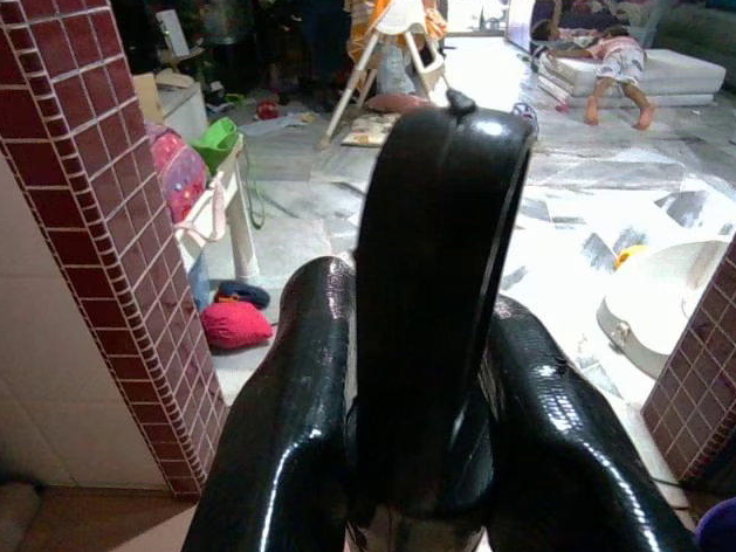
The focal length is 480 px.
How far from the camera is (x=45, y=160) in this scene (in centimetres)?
48.9

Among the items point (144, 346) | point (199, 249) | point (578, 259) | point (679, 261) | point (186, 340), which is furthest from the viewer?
point (578, 259)

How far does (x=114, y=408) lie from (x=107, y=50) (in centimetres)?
51.9

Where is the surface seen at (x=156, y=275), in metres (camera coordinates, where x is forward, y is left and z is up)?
(0.680, 0.304, 0.001)

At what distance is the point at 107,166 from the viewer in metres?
0.554

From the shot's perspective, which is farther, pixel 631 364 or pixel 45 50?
pixel 631 364

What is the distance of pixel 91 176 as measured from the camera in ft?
1.723

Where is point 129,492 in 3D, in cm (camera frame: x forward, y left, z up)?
(90.3, 45.4, -41.2)

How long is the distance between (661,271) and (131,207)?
121.5 cm

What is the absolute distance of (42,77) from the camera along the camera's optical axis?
45.2cm

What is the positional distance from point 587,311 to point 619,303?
0.111 m

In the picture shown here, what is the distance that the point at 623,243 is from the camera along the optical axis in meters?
1.522

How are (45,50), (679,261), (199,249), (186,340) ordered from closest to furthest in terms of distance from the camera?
(45,50) → (186,340) → (199,249) → (679,261)

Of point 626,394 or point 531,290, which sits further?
point 531,290

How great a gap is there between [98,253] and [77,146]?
12.3 centimetres

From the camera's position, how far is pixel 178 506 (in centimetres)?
88.0

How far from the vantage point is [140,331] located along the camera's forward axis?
2.095ft

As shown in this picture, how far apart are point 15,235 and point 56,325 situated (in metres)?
0.145

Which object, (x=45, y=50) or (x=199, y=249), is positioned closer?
(x=45, y=50)

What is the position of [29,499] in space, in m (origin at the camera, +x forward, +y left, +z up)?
(0.860, 0.609, -0.404)

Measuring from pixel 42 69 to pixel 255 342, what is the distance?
0.815 metres

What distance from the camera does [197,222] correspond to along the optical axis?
956 mm

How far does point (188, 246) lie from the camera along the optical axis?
0.912 metres
